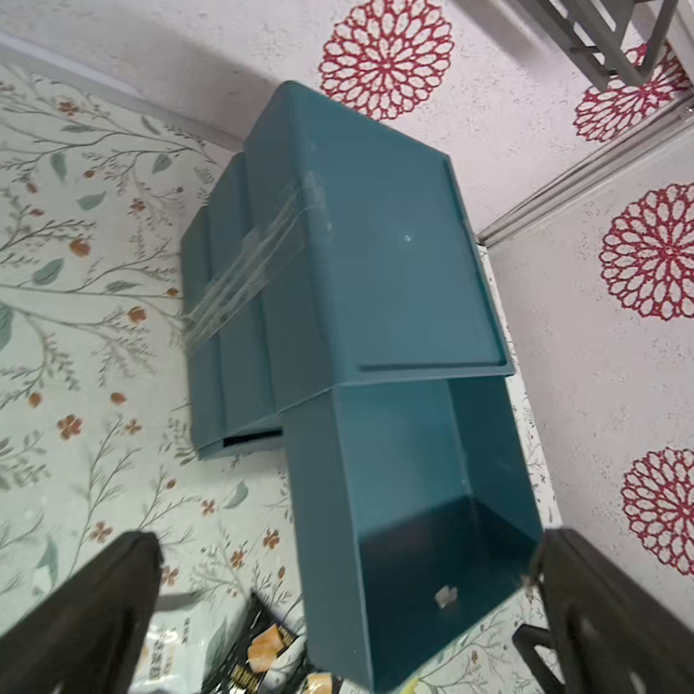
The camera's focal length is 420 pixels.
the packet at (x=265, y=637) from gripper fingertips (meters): 0.342
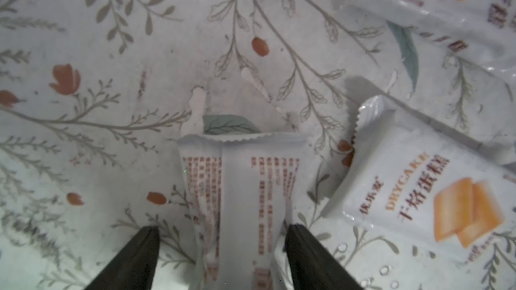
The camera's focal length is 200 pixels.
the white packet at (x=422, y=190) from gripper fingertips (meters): 0.082
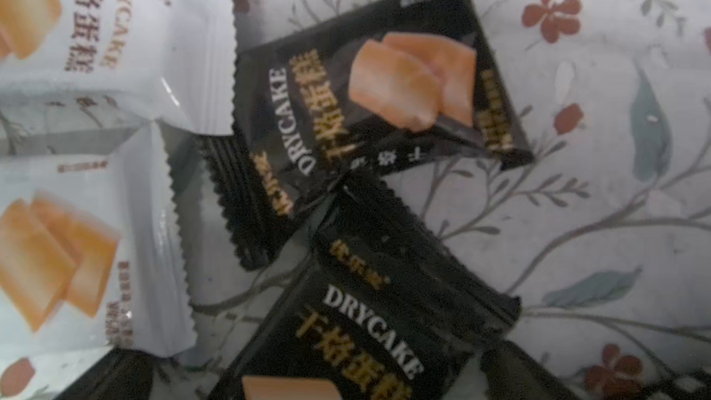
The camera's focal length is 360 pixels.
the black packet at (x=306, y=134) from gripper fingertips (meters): 0.057
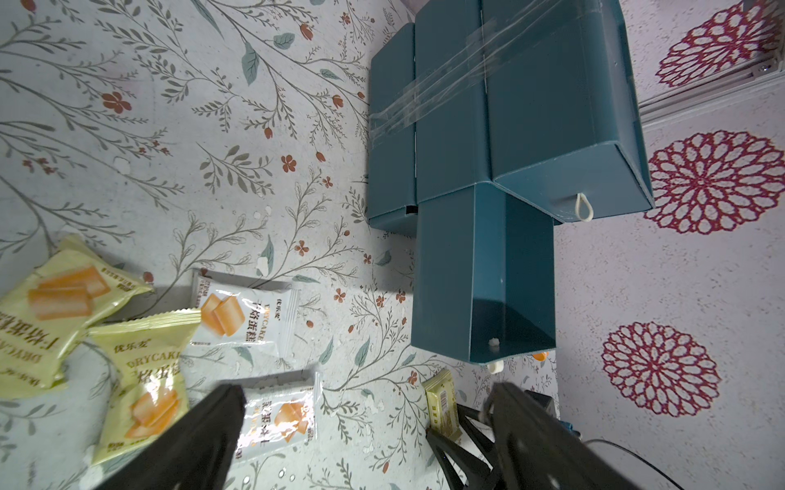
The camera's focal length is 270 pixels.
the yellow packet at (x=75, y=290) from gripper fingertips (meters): 0.179
